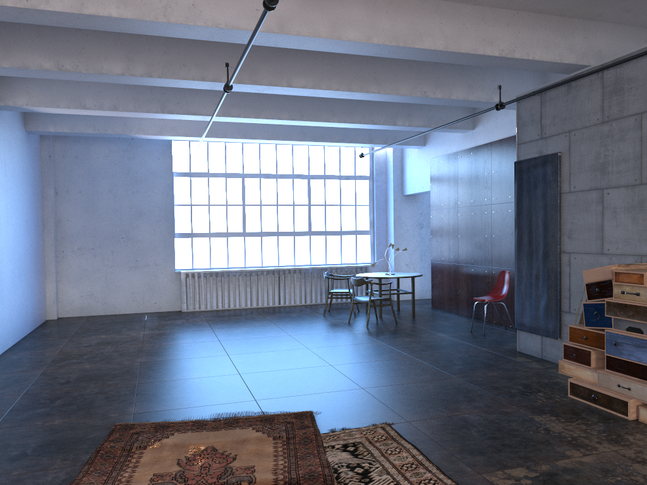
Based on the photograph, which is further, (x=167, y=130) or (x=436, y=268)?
(x=436, y=268)

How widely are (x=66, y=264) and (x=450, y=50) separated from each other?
9.05 m

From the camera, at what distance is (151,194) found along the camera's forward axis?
11.8 meters

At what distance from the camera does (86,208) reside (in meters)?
11.4

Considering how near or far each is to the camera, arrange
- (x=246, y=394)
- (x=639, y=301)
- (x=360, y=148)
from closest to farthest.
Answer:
(x=639, y=301) < (x=246, y=394) < (x=360, y=148)

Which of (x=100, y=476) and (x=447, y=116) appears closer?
(x=100, y=476)

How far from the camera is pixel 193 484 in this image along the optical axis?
3516mm

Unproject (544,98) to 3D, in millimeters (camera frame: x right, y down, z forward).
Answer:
(2398, -1902, 6795)

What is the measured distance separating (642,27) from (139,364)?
289 inches

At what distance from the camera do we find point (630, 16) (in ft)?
20.5

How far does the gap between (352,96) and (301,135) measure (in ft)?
12.3

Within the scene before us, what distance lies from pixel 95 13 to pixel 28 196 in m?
6.15

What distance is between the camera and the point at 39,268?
10484 mm

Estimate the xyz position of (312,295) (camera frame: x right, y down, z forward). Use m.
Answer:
(-0.80, 0.93, 12.80)

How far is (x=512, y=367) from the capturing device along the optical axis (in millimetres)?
6526

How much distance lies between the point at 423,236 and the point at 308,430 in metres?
9.51

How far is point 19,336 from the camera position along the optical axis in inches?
348

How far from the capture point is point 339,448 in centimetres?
409

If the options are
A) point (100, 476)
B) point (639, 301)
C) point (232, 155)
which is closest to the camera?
point (100, 476)

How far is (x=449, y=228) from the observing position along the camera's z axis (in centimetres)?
1114

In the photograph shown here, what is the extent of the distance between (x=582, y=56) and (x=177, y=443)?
5.78 m

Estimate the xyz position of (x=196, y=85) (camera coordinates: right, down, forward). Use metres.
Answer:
(-1.87, -2.10, 6.95)

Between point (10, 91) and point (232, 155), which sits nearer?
point (10, 91)
